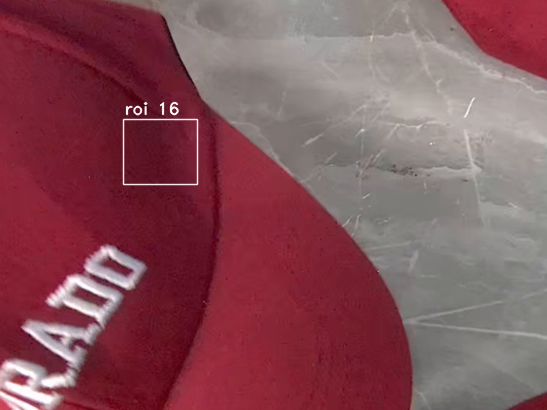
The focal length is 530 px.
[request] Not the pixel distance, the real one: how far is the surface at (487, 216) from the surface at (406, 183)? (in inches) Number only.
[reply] 1.7
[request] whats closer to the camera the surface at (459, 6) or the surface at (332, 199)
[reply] surface at (459, 6)
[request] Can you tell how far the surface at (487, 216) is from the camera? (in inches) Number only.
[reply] 10.0
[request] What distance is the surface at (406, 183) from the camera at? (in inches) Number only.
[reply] 10.8
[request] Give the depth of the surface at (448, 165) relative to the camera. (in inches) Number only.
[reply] 10.6
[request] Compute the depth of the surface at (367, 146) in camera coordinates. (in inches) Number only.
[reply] 11.3
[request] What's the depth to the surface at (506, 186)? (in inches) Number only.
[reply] 10.1
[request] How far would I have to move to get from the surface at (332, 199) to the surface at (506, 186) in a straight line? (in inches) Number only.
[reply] 3.5
